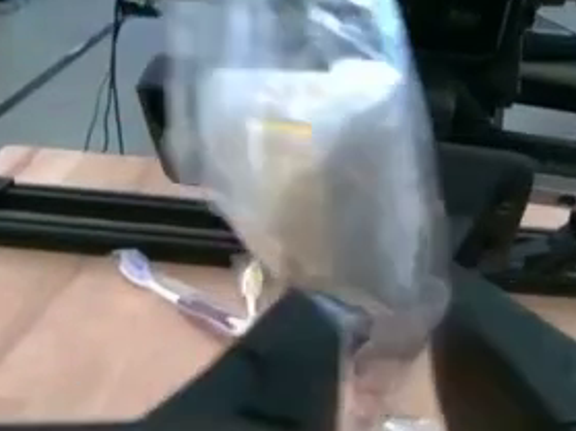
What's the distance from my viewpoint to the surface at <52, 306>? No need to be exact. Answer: 49 centimeters or so.
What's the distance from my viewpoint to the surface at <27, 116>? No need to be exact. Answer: 291 centimeters or so.
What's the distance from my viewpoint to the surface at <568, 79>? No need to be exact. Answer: 81 centimeters or so.
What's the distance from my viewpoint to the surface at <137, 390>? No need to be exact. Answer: 43 centimeters or so.
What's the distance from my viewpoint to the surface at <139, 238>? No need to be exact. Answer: 55 centimeters or so.
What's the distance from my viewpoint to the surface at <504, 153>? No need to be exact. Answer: 18 centimeters or so.
